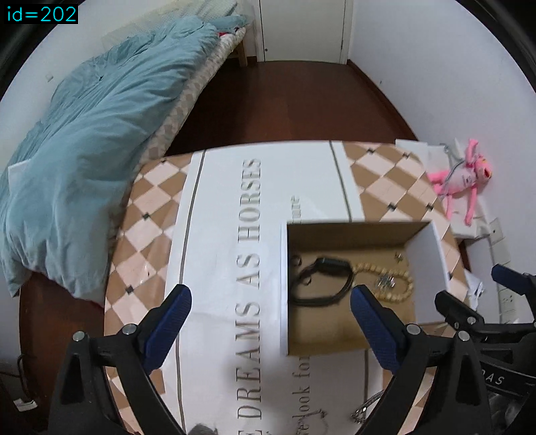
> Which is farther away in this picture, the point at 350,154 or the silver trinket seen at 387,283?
The point at 350,154 is farther.
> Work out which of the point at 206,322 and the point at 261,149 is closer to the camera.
Should be the point at 206,322.
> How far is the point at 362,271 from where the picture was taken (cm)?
Around 23.0 centimetres.
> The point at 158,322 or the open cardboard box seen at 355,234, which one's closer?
The point at 158,322 is nearer the lens.
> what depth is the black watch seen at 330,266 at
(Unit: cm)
21.3 centimetres, roughly.
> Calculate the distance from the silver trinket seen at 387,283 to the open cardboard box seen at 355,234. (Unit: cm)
8.3 centimetres or so.
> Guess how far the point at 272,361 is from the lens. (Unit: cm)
Its depth is about 19.2 centimetres.
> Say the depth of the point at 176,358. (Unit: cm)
Around 19.3 centimetres.
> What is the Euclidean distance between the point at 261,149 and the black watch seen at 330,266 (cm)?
22.4 centimetres
